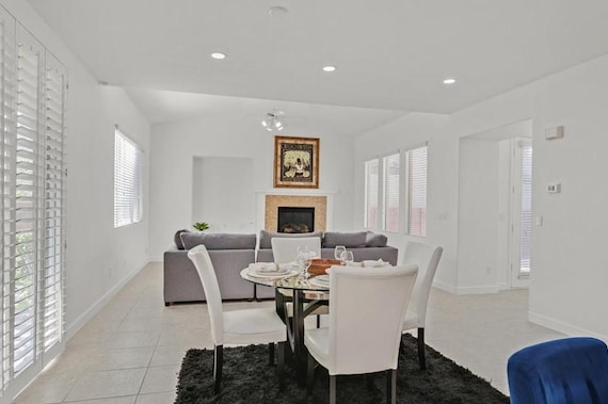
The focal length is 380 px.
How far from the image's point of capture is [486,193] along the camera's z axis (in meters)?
5.43

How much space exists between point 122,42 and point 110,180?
2046 mm

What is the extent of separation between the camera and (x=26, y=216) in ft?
8.21

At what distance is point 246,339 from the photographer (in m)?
2.43

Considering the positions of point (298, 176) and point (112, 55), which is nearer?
point (112, 55)

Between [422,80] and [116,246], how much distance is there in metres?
4.35

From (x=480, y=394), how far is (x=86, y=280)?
368cm

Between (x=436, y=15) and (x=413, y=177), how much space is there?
416 cm

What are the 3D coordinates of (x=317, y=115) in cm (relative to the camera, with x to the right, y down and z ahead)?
(28, -180, 796)

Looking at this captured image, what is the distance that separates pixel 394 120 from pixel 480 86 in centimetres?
302

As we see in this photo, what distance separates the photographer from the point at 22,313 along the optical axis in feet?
8.14

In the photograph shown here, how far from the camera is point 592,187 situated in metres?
3.51

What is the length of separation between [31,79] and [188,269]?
264 cm

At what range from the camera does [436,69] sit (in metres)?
3.75

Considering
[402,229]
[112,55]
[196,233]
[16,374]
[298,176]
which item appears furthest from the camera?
[298,176]

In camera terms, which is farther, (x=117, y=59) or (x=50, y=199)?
(x=117, y=59)

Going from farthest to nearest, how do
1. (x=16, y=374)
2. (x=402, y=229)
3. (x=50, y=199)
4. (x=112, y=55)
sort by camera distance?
1. (x=402, y=229)
2. (x=112, y=55)
3. (x=50, y=199)
4. (x=16, y=374)

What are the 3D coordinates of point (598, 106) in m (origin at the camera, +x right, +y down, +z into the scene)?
(2.69, -0.87, 3.47)

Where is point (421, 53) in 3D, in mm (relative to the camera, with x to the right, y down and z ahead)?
(1039, -1304, 3365)

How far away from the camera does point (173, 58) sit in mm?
3552

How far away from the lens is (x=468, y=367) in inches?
114

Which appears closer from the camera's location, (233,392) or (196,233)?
(233,392)

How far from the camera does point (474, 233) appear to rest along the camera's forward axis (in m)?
5.38
